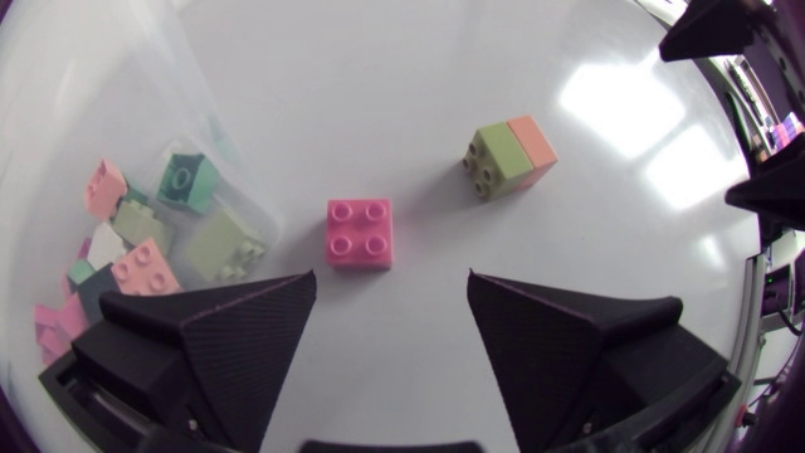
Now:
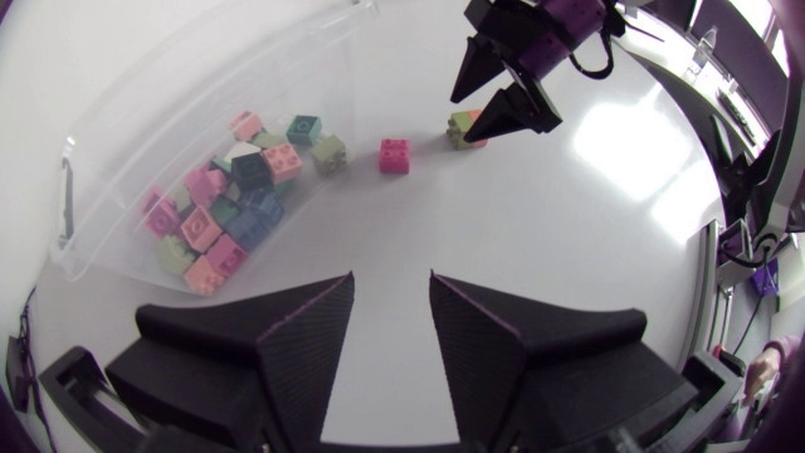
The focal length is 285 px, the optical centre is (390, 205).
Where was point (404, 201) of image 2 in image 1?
[387, 337]
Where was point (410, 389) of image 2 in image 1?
out of view
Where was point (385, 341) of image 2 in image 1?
out of view
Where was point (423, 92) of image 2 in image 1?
[408, 70]
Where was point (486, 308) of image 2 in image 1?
on the gripper
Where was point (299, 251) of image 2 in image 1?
hidden
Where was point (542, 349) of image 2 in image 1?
on the gripper
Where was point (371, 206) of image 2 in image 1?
[324, 350]
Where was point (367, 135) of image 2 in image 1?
[303, 177]
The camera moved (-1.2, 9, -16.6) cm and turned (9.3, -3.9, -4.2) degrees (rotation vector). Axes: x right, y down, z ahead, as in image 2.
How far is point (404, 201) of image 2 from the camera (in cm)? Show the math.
Match in image 1: (387, 337)
Lens distortion: too large to triangulate
Depth by eye ≈ 28.6 cm
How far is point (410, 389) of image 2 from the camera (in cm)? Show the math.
Match in image 1: out of view, so can't triangulate
Depth by eye ≈ 19.9 cm
